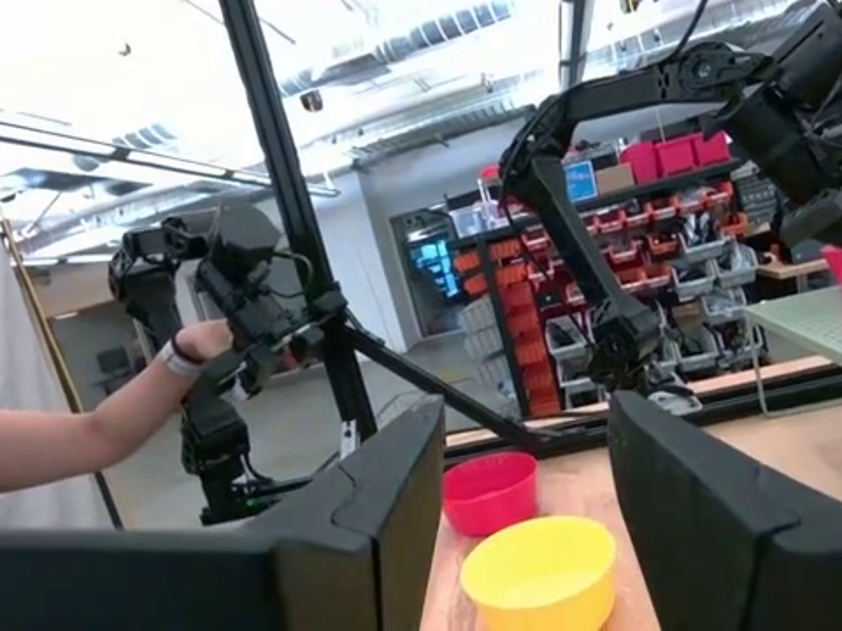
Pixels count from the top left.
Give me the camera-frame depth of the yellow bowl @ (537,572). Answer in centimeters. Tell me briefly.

Approximately 47.7 centimetres.

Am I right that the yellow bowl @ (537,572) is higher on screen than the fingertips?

No.

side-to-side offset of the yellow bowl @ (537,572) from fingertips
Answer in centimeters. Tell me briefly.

4.8 centimetres right, roughly.

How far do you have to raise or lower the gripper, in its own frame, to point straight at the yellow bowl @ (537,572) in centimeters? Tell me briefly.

Looks like 31.3 centimetres down.

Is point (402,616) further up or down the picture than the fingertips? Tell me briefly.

In the picture, point (402,616) appears further down.

